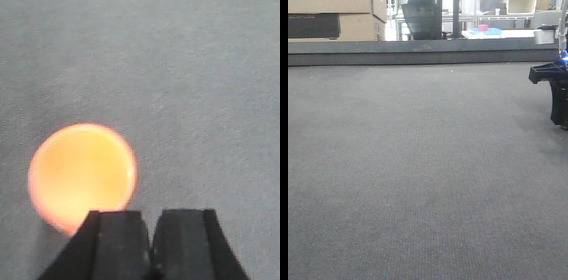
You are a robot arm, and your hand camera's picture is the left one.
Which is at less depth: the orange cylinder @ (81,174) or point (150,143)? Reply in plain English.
It looks like the orange cylinder @ (81,174) is nearer.
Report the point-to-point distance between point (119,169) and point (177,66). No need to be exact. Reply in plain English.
Looks like 112mm.
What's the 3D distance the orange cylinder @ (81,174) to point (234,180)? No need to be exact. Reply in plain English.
Looks like 110mm.
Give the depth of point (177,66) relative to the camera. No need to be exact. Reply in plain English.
The camera is 309mm from point (177,66).
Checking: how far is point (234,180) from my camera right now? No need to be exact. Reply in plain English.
The depth is 293mm.
